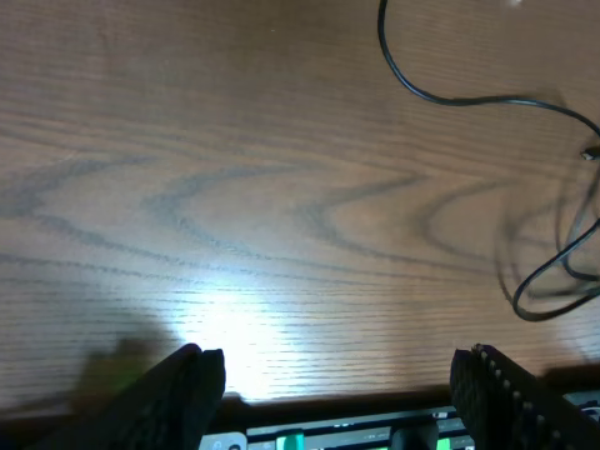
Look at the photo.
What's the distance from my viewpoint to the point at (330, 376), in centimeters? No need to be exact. 35 cm
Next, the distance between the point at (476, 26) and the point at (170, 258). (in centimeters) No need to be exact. 31 cm
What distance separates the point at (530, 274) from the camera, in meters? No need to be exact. 0.38 m
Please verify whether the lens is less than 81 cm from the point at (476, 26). Yes
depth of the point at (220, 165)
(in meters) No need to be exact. 0.31 m
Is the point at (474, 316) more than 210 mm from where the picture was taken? Yes
